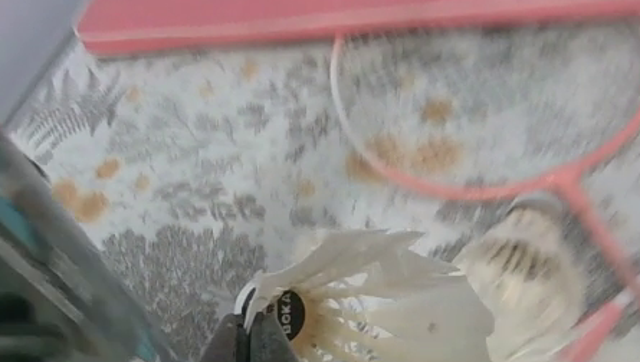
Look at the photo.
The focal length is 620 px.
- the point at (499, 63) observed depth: 45 cm
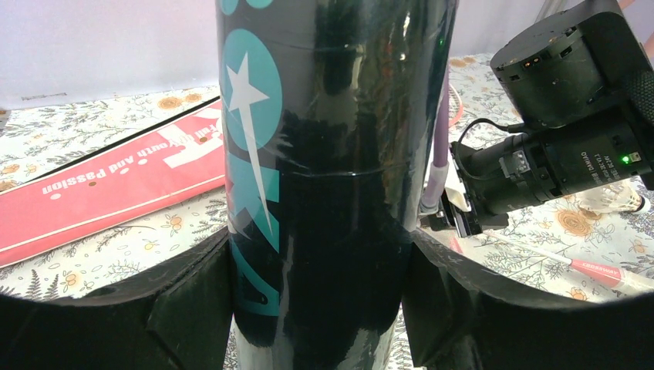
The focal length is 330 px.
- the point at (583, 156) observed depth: 22 cm
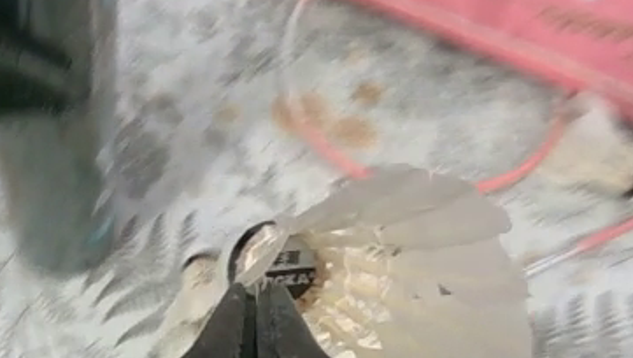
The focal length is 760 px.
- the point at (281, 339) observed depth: 11 cm
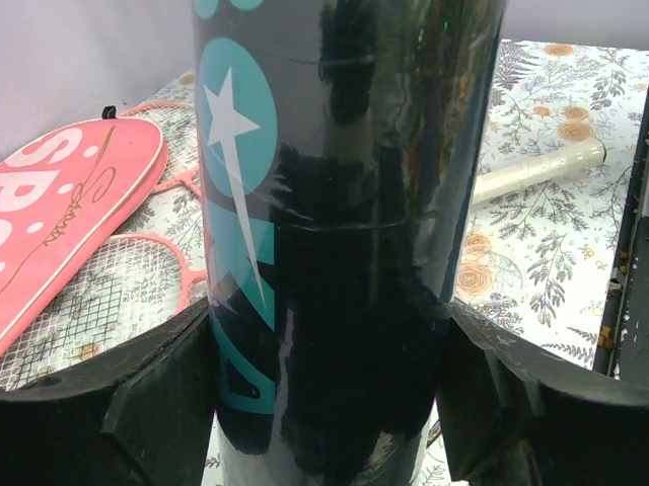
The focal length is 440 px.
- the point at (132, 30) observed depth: 71 cm
